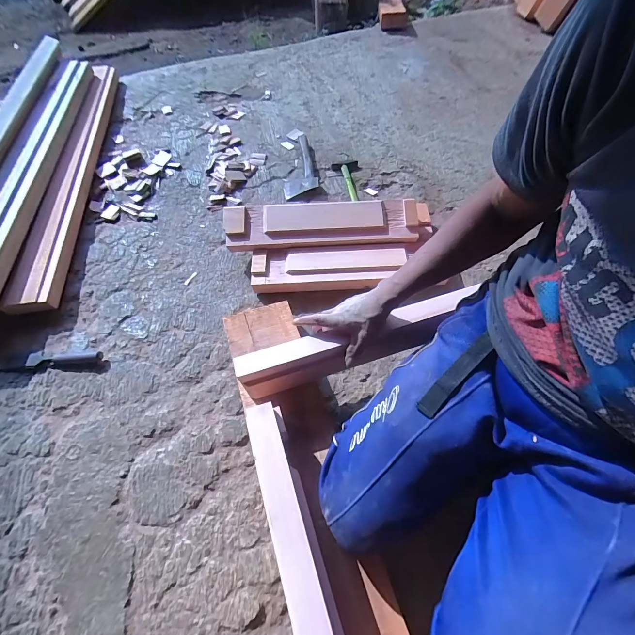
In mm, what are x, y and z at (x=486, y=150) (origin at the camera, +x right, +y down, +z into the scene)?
(599, -591, 1098)

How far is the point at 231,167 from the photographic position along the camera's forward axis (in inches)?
40.88

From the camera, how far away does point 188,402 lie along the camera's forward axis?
696 mm

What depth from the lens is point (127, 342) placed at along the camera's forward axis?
2.510ft

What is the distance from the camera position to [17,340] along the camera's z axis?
767mm

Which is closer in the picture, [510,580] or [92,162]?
[510,580]

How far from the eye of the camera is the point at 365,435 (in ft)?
1.480

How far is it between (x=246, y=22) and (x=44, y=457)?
7.515 ft

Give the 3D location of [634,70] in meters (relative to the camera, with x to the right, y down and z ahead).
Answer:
(0.169, -0.132, 0.163)

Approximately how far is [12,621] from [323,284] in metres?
0.810

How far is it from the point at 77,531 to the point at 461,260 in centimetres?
80.7

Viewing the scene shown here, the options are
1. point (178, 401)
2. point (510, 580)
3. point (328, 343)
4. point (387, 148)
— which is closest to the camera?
point (510, 580)

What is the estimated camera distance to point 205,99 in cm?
127.9

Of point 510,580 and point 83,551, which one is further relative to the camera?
point 83,551

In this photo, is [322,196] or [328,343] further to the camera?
[322,196]

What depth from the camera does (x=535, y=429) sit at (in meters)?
0.376

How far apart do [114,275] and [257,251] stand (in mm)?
405

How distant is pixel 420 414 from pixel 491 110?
1.337 m

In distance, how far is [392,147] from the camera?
44.55 inches

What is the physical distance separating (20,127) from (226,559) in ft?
4.529

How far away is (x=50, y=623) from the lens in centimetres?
52.5

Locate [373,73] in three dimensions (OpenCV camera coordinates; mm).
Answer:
(248, -1088, 1391)

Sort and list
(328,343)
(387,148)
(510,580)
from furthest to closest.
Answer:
(387,148), (328,343), (510,580)
